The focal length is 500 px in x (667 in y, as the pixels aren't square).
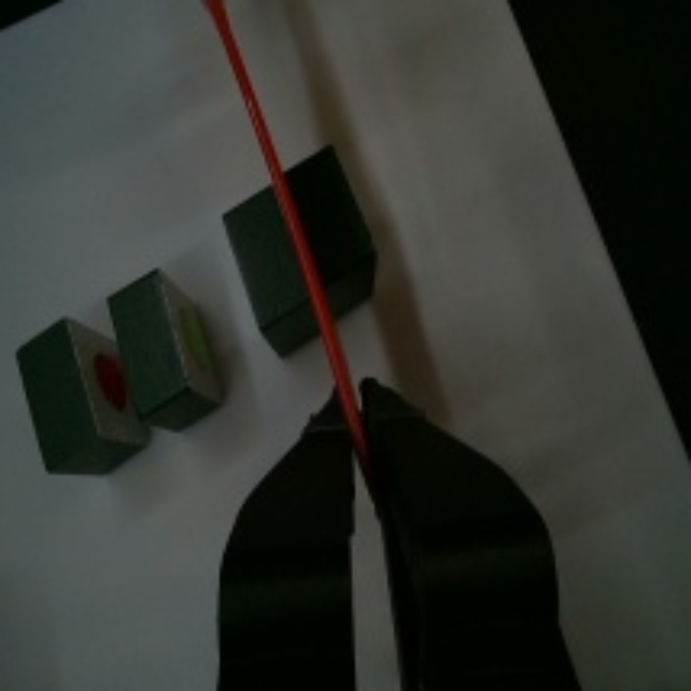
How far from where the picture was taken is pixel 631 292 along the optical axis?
180mm

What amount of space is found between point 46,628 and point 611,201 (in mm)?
241

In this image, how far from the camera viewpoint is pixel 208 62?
21.1 centimetres

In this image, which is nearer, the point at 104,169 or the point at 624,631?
the point at 624,631

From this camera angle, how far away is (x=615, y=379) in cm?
17.6

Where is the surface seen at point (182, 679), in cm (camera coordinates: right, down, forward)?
(-5.7, 8.8, 17.6)

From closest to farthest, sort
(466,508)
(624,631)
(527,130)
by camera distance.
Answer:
(466,508) → (624,631) → (527,130)

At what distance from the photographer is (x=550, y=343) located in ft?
0.590

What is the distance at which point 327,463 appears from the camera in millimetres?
95

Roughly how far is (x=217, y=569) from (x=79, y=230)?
119 mm

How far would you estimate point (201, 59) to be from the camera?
212 mm

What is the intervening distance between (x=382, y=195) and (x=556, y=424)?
91 mm

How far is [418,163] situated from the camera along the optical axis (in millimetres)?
195

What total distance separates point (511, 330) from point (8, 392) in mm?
198

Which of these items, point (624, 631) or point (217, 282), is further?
point (217, 282)

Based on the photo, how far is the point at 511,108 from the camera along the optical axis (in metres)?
0.195

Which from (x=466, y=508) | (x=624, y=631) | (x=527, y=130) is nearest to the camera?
(x=466, y=508)

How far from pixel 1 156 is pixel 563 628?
0.866 feet

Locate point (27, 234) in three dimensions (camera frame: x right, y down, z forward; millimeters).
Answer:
(-134, -35, 208)

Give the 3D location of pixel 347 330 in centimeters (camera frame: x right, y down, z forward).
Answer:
(0.1, -0.4, 18.9)

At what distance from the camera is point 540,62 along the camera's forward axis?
19.6 centimetres

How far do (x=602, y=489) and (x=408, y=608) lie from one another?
0.325 feet

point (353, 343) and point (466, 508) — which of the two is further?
point (353, 343)
